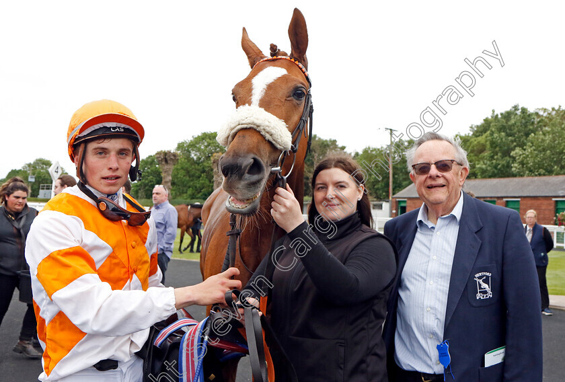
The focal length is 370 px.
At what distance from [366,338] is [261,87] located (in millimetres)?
1360

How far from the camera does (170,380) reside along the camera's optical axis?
1613mm

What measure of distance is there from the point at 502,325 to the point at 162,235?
567cm

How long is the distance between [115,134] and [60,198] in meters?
0.34

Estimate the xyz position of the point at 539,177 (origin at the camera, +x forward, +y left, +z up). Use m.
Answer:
(29.14, -20.22, 1.09)

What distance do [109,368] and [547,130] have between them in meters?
44.1

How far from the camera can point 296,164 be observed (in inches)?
90.2

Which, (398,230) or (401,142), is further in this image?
(401,142)

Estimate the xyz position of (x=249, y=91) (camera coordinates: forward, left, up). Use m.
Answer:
(2.03, 0.18, 0.55)

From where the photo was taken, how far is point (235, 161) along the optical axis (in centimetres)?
157

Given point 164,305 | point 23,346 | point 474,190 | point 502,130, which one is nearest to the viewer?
point 164,305

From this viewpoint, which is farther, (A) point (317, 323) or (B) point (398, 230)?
(B) point (398, 230)

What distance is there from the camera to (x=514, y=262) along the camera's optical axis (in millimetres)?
1716

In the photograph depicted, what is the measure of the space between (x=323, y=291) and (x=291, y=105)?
3.57 feet

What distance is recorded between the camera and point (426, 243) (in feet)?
6.52

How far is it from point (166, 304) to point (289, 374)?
622 mm

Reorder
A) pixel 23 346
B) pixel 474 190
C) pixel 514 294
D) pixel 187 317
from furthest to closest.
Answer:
pixel 474 190 > pixel 23 346 > pixel 187 317 > pixel 514 294

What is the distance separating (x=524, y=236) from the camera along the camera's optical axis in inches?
70.0

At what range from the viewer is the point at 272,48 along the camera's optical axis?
2.32 m

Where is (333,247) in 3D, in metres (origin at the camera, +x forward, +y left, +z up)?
(1.74, -0.24, -0.27)

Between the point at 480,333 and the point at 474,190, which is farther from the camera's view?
the point at 474,190

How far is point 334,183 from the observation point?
1.83m

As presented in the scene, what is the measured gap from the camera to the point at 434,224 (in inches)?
79.0
